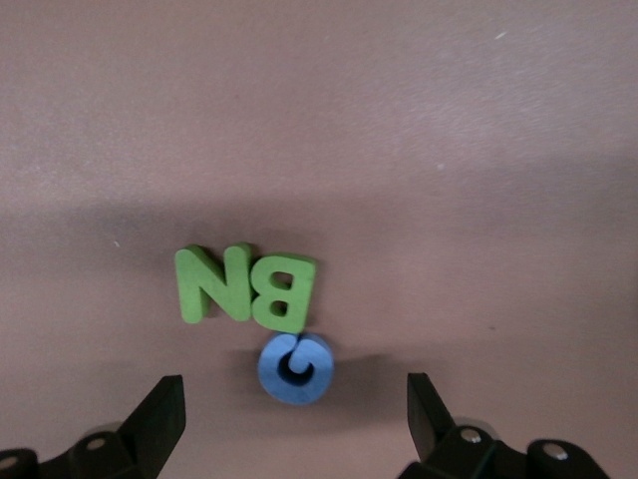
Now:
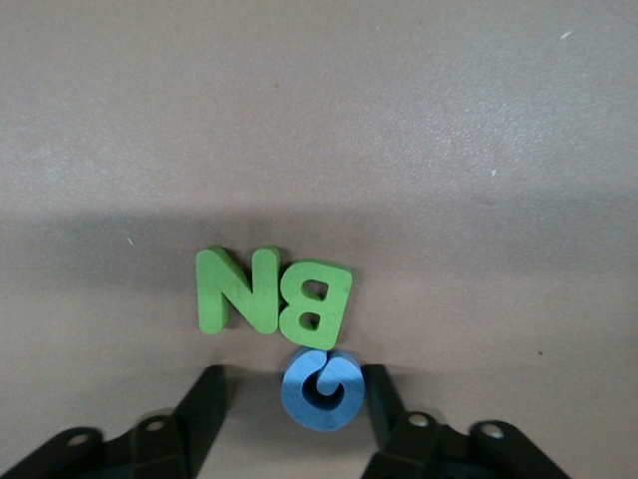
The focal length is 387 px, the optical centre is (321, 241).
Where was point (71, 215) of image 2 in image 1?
[63, 223]
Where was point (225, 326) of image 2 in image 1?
[206, 316]
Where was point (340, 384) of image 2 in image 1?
[310, 363]
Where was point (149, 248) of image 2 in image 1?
[134, 250]
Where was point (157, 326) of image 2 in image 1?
[146, 318]
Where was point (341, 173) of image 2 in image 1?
[301, 173]
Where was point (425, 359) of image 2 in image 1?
[387, 338]
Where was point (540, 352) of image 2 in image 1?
[492, 327]
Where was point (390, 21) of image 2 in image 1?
[337, 31]
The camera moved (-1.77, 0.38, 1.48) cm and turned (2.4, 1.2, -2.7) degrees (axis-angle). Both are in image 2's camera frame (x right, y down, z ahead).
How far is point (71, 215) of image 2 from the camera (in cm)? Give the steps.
In image 1: (63, 223)
Lens distortion: small
With the camera's turn undone = (63, 223) rotated by (-2.4, -1.2, 2.7) degrees = (52, 227)
Shift in x = 52 - 71 = -19 px
Pixels from centre = 52 - 321 = -269 px
Depth = (focal length · move right - pixels from centre · move ahead) / shift = (387 · (-1.77) - (-269) · 1.48) / (-19) = (-684.99 - (-398.12)) / (-19) = -286.87 / (-19) = 15.1 cm
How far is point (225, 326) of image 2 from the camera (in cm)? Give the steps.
In image 1: (206, 316)
Lens distortion: small
With the camera's turn undone = (206, 316) rotated by (-2.4, -1.2, 2.7) degrees = (192, 328)
Shift in x = 192 - 225 = -33 px
Pixels from centre = 192 - 321 = -129 px
Depth = (focal length · move right - pixels from centre · move ahead) / shift = (387 · (-1.77) - (-129) · 1.48) / (-33) = (-684.99 - (-190.92)) / (-33) = -494.07 / (-33) = 15.0 cm
